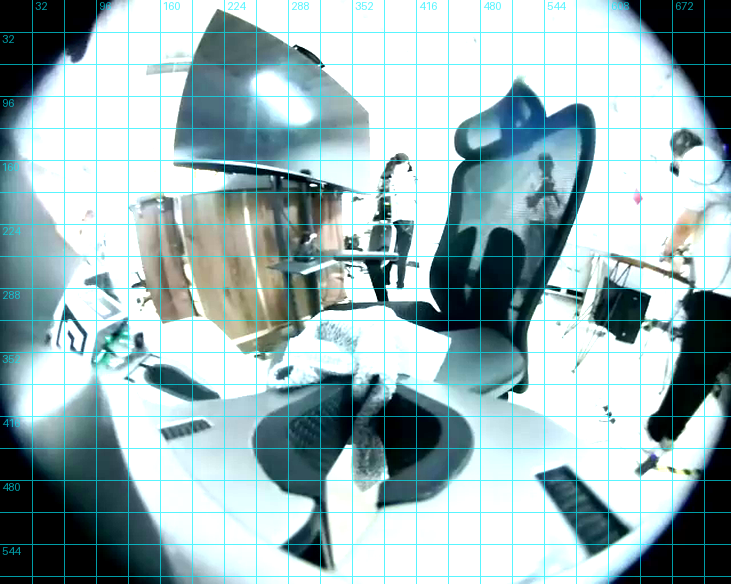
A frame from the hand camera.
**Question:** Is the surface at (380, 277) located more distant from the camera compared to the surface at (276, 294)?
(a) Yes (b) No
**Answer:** (b) No

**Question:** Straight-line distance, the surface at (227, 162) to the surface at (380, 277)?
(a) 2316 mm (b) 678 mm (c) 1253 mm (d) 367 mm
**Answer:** (b) 678 mm

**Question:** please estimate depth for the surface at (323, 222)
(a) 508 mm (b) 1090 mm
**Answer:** (b) 1090 mm

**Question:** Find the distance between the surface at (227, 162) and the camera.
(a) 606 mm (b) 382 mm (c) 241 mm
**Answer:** (b) 382 mm

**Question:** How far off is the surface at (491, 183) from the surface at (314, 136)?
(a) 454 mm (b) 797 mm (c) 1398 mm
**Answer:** (b) 797 mm

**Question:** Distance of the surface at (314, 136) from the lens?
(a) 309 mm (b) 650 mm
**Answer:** (b) 650 mm

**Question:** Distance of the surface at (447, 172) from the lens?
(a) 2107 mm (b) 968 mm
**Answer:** (a) 2107 mm

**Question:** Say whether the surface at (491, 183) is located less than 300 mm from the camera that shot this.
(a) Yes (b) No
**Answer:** (b) No

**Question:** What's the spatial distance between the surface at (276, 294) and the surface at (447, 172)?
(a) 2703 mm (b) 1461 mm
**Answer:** (a) 2703 mm

